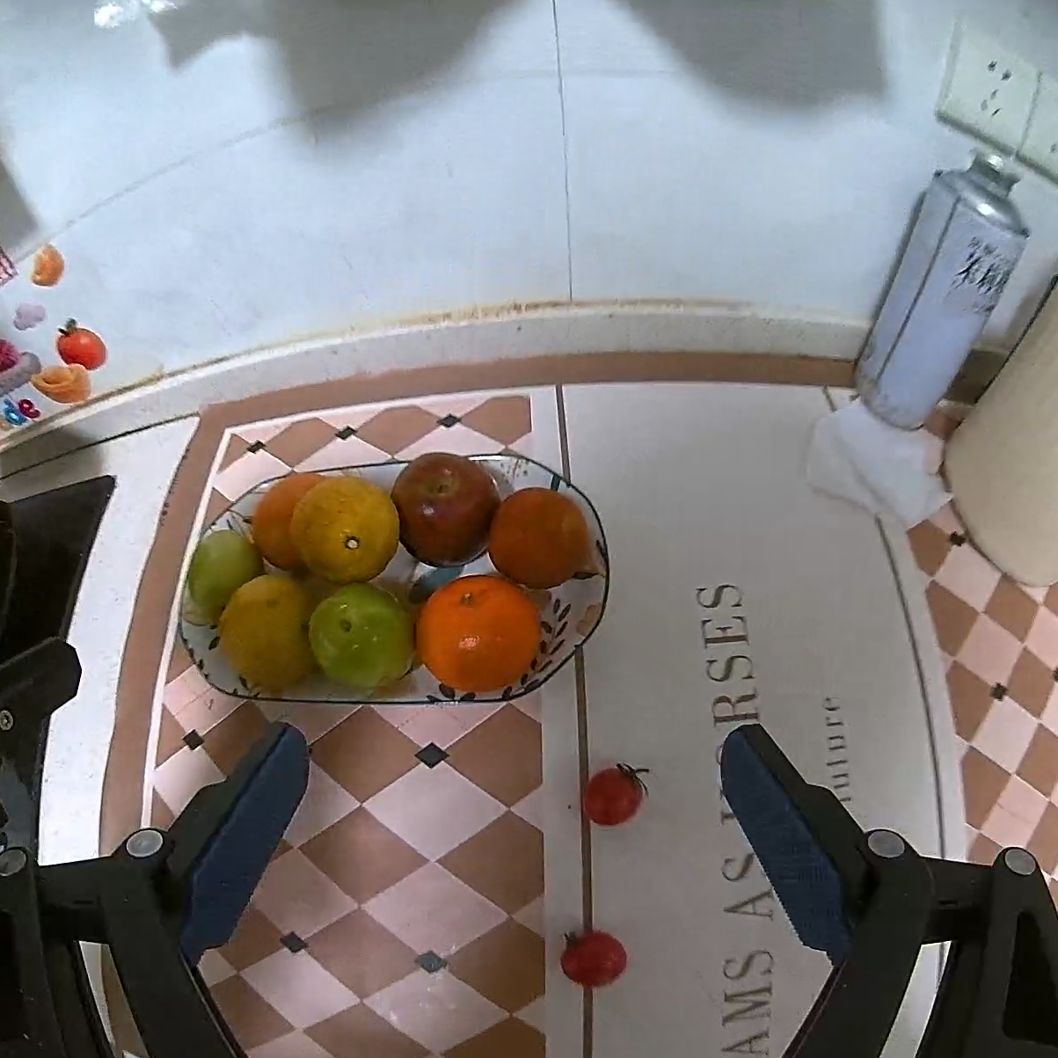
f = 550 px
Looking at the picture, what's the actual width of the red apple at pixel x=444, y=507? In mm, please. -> Just about 58 mm.
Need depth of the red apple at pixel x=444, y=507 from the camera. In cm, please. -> Close to 28.8 cm.
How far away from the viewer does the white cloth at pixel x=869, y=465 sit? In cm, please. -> I'd say 33.0 cm.
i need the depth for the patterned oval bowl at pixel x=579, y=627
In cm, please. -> Roughly 29.2 cm.
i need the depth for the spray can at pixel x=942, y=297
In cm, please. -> Somewhere near 24.8 cm.
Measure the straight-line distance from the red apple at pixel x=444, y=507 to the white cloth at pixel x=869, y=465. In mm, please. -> Straight line: 303 mm.
